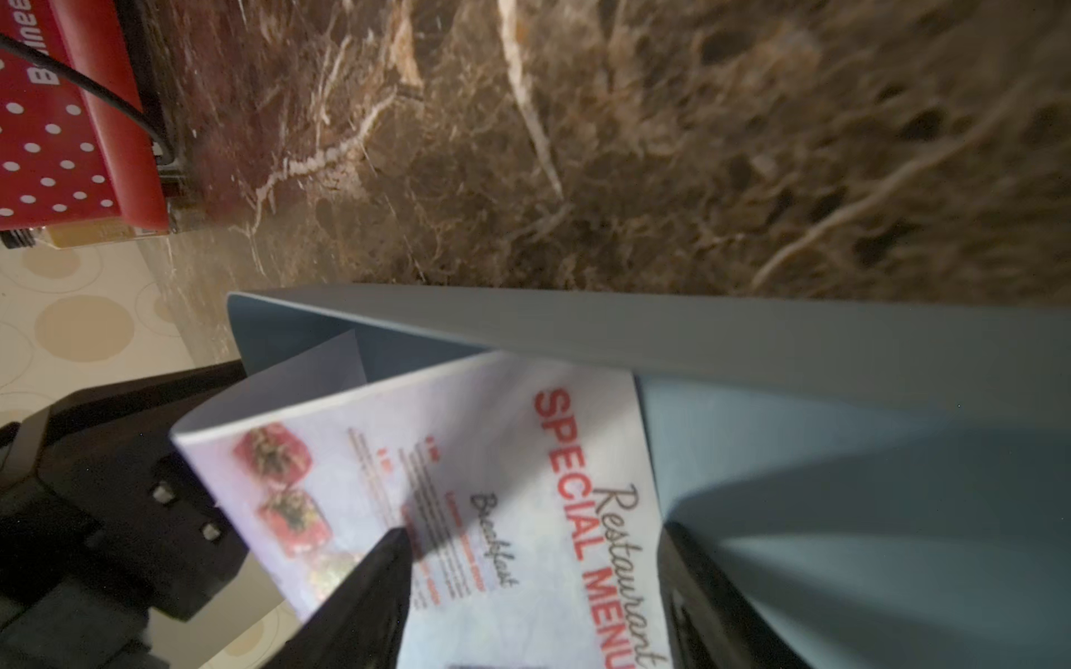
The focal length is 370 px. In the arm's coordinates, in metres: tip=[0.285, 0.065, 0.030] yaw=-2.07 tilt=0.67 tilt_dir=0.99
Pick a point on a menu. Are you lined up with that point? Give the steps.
Menu: pixel (488, 451)
Spot straight below the gripper: (535, 546)
Error right in the picture ≈ -0.011 m
Error up in the picture ≈ 0.026 m
Picture right, in the arm's axes = (cos(yaw), sin(yaw)) = (cos(-2.07), sin(-2.07)) = (-0.479, -0.878)
Picture up, in the arm's axes = (-sin(yaw), cos(yaw)) = (0.878, -0.479)
Move = error right × picture right + error up × picture up = -0.011 × (-0.479, -0.878) + 0.026 × (0.878, -0.479) = (0.028, -0.003) m
New position = tip + move = (0.285, 0.065) + (0.028, -0.003) = (0.313, 0.062) m
Length of the move = √(0.028² + (-0.003)²) = 0.028 m
Lined up (within 0.02 m)? 0.028 ≥ 0.02, so no
